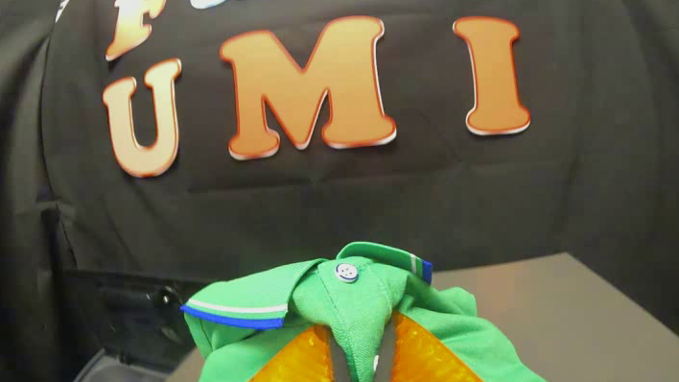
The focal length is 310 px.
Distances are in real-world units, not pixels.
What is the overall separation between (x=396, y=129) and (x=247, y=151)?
31.6 cm

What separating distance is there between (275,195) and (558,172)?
63.1 cm

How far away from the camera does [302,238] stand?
2.230ft

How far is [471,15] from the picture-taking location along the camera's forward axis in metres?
0.54

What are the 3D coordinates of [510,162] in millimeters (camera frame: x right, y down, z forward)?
(357, -68, 588)

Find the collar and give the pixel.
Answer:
(240, 310)

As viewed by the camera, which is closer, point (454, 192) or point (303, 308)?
point (303, 308)

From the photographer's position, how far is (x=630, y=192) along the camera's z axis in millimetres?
551

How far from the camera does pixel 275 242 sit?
0.69 metres

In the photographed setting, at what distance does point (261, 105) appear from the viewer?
0.63m

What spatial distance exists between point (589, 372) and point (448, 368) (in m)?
0.16

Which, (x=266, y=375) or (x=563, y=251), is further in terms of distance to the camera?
(x=563, y=251)

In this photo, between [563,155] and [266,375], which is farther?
[563,155]

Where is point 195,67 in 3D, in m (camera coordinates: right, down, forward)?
(-0.349, -0.333, 0.640)

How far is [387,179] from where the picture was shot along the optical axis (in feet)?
2.06

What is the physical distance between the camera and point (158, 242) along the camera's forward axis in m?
0.75

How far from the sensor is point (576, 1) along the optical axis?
0.48m

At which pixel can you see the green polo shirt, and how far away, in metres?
(355, 313), 0.123 metres

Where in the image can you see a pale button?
[346, 272]

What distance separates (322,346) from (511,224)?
2.083 ft
